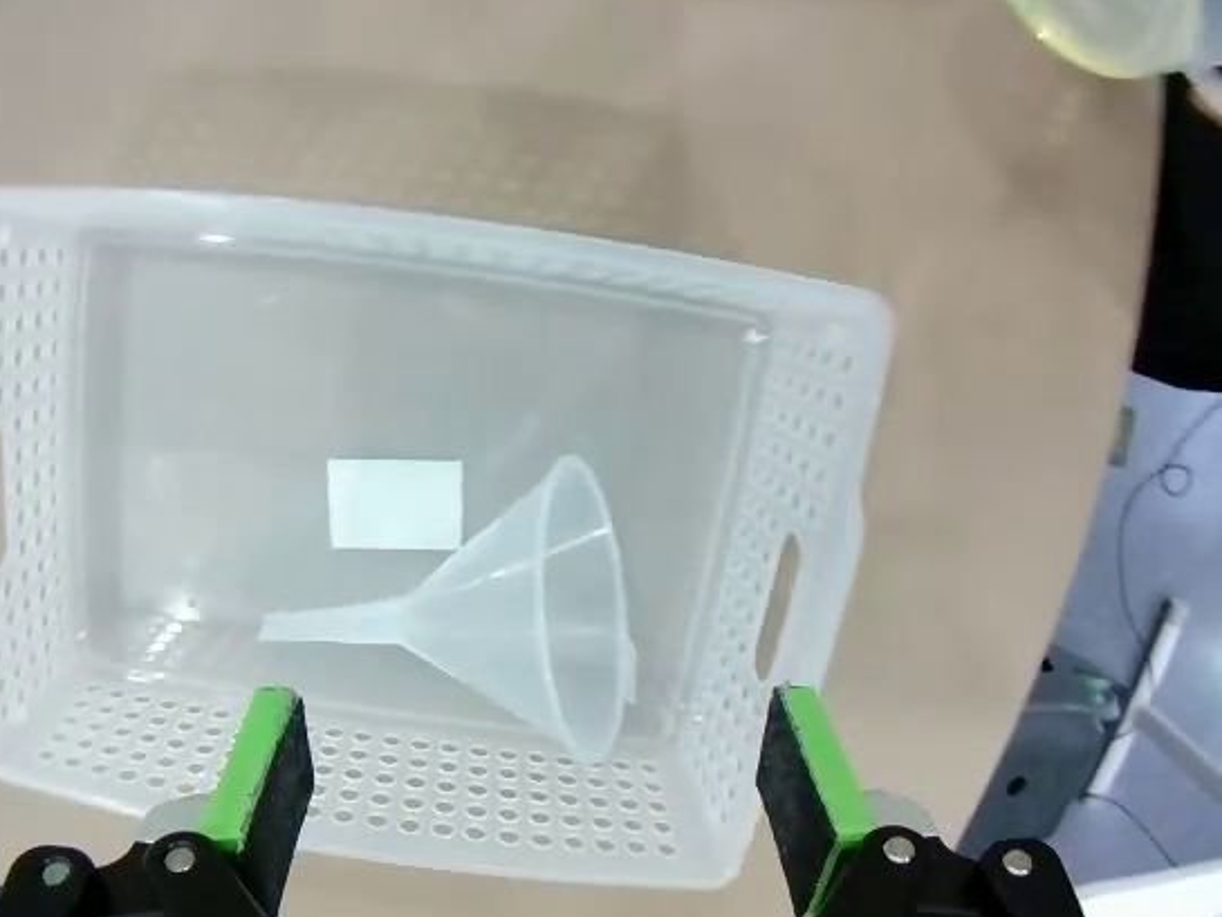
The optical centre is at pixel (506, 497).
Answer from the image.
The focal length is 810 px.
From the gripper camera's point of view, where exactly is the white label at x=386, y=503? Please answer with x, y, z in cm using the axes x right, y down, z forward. (-4.6, 0.4, 30.5)
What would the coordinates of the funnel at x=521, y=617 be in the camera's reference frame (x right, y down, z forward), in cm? (0.4, 4.7, 30.9)
